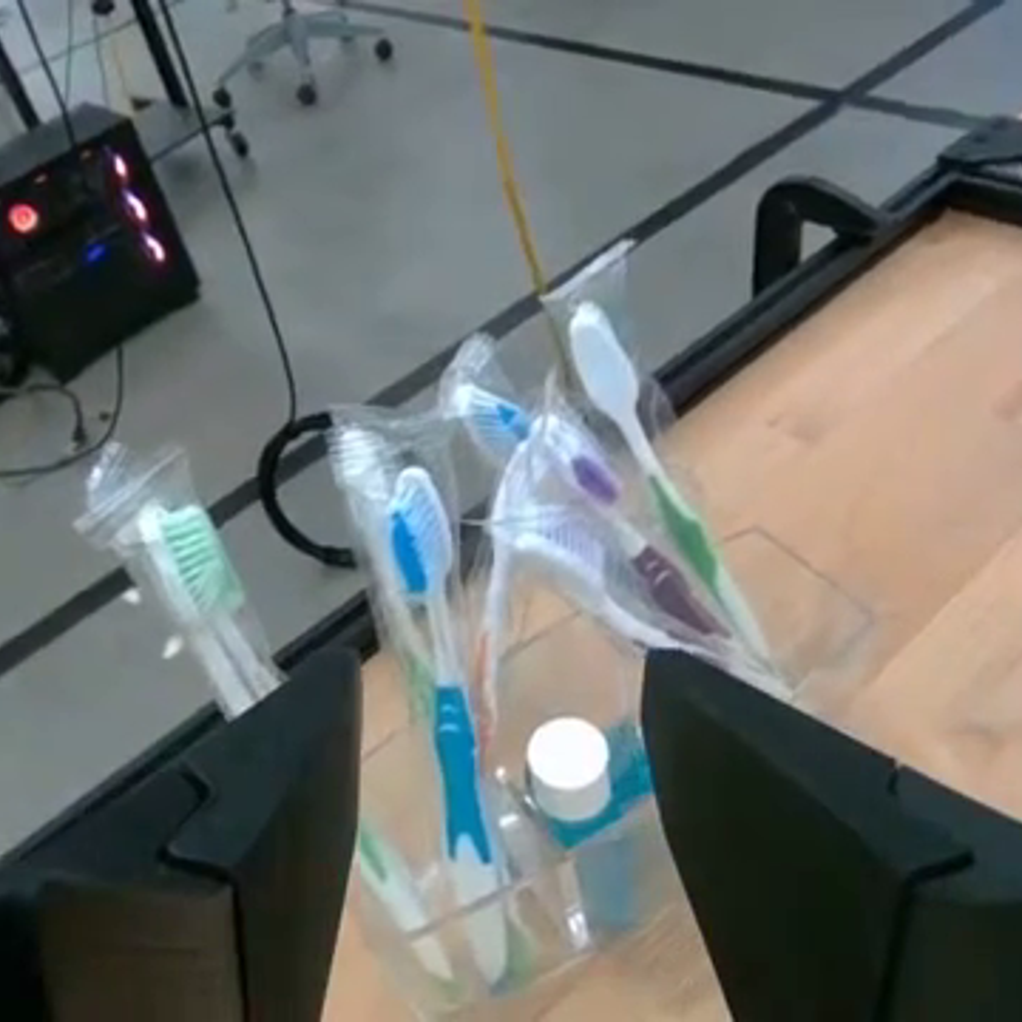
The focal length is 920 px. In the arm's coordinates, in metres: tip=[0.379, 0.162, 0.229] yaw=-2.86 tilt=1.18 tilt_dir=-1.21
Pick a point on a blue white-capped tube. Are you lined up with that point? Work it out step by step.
Blue white-capped tube: pixel (569, 773)
Spot straight below the gripper: below the picture
Offset right in the picture ≈ 0.008 m
Offset up in the picture ≈ 0.072 m
Picture right, in the arm's axes = (cos(yaw), sin(yaw)) = (cos(-2.86), sin(-2.86)) = (-0.961, -0.278)
Picture up, in the arm's axes = (-sin(yaw), cos(yaw)) = (0.278, -0.961)
Move = offset right × picture right + offset up × picture up = 0.008 × (-0.961, -0.278) + 0.072 × (0.278, -0.961) = (0.012, -0.071) m
New position = tip + move = (0.379, 0.162) + (0.012, -0.071) = (0.391, 0.091) m
Length of the move = √(0.012² + (-0.071)²) = 0.072 m
Lined up (within 0.02 m)? 0.072 ≥ 0.02, so no
